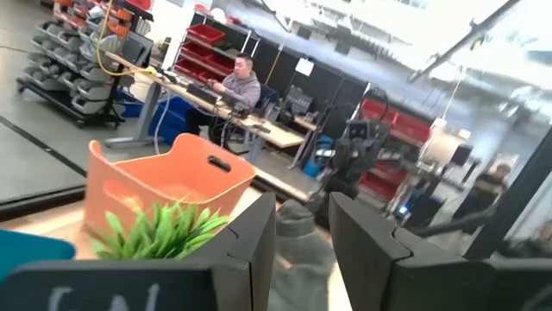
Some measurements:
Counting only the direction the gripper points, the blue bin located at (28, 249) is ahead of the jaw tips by 0.125 m.
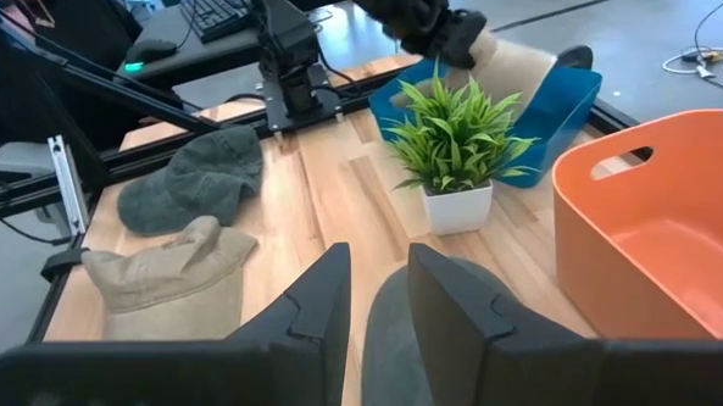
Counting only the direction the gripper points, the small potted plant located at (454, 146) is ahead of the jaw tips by 0.243 m.
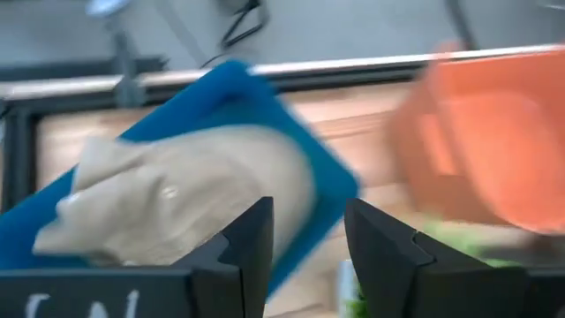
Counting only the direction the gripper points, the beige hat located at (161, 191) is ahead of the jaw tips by 0.082 m.
